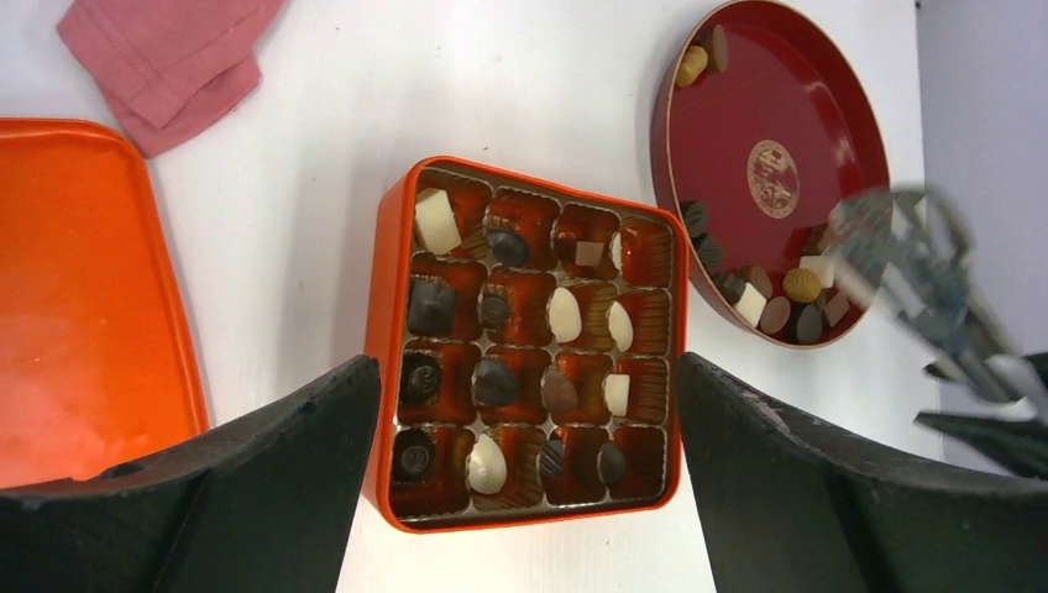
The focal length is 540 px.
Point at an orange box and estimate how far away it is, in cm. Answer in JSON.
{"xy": [587, 460], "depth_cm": 31.8}
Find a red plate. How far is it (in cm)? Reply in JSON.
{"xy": [776, 111], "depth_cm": 48.3}
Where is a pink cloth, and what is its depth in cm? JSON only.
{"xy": [162, 50], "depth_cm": 23.6}
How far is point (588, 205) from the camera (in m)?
0.314
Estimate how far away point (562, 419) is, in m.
0.322
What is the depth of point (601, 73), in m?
0.389
